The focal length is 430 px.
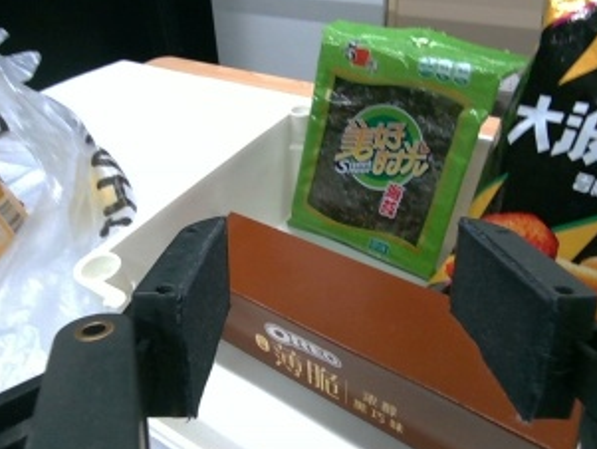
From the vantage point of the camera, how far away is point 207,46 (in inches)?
58.79

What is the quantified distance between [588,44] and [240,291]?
0.177 metres

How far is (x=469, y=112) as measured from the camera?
22.4 centimetres

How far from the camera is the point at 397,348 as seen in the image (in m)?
0.174

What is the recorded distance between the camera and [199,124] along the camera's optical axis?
467 millimetres

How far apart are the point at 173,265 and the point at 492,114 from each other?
206mm

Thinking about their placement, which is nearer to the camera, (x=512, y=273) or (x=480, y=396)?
(x=512, y=273)

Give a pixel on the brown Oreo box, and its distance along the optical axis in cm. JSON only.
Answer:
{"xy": [352, 340], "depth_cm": 17.9}

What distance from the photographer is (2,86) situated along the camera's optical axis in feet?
0.770

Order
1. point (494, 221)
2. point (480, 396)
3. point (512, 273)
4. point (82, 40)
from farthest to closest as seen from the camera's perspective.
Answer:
1. point (82, 40)
2. point (494, 221)
3. point (480, 396)
4. point (512, 273)

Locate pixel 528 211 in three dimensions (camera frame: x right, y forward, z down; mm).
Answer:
(97, 179, -5)

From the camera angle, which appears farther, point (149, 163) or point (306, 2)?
point (306, 2)

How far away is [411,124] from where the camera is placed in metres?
0.246

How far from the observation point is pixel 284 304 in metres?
0.194

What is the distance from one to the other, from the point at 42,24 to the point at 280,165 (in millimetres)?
1245

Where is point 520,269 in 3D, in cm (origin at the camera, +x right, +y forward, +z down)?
(4.0, 7.7, 0.8)

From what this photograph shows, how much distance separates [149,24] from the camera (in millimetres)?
1446

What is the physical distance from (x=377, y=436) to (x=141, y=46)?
154.7 cm
